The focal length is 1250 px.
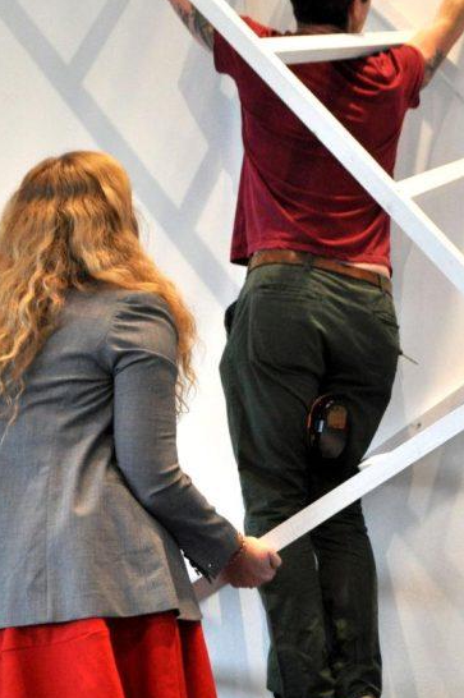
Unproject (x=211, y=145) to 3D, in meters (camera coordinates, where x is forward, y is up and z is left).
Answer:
(2.96, 0.47, 0.05)

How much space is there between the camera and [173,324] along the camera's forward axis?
207cm

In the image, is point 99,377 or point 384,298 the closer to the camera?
point 99,377

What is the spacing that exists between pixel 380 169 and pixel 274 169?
0.43m

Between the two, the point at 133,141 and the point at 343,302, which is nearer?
the point at 343,302

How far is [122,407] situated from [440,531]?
1098mm

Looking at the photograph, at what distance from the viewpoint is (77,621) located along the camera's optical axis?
1913mm

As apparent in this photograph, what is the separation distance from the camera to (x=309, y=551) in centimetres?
244

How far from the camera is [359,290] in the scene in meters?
2.51

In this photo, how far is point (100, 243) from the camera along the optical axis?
2075 millimetres

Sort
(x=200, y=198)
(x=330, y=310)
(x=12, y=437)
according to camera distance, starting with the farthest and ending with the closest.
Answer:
(x=200, y=198), (x=330, y=310), (x=12, y=437)

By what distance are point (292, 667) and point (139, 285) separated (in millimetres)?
831

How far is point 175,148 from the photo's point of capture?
9.75 ft

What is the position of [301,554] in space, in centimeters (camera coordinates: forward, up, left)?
(242, -40, -13)

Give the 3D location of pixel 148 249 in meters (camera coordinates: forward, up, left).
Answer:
(2.95, 0.23, 0.19)

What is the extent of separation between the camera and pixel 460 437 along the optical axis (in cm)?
283

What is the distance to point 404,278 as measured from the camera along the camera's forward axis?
2.90 m

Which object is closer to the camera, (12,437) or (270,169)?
(12,437)

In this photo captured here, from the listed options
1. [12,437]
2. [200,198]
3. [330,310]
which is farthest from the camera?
[200,198]

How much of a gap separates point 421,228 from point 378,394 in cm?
52

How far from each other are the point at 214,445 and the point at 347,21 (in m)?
0.98

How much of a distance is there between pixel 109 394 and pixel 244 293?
1.93 ft

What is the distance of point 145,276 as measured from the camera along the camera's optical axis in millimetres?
2078
